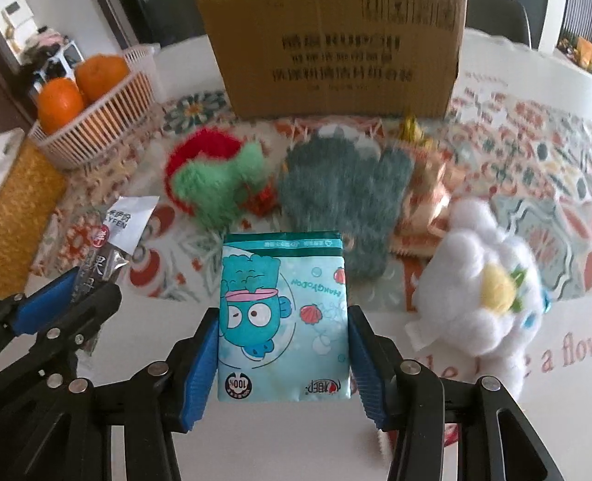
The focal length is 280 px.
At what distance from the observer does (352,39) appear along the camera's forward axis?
0.195 metres

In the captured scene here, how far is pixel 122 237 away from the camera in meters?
0.132

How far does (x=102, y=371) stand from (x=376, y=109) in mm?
353

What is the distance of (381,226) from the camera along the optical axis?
0.174m

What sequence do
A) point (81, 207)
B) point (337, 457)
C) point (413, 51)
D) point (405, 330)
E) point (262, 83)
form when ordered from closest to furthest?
point (337, 457)
point (405, 330)
point (413, 51)
point (262, 83)
point (81, 207)

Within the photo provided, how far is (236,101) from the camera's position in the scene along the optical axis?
26.8cm

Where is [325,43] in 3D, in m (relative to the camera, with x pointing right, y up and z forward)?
(0.028, 0.170, 0.202)

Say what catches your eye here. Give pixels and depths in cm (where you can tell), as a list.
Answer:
- patterned tablecloth (579, 181)
- grey-green furry mitt (343, 195): 17.4 cm
- snack bar (112, 241): 12.9 cm
- orange snack packet (426, 204): 18.0 cm
- white flower plush (482, 287): 11.7 cm
- teal tissue pack (283, 315): 10.4 cm

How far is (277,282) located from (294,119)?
0.228 m

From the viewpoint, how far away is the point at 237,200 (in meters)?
0.217

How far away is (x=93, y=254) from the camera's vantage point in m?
0.124

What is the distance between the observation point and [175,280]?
0.691ft

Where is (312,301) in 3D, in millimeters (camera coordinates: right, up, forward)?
(6, -23, 106)

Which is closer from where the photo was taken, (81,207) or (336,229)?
(336,229)

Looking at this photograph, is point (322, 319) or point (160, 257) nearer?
point (322, 319)

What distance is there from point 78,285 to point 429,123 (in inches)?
13.05

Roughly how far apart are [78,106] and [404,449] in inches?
16.92

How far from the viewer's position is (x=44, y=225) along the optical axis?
269 millimetres
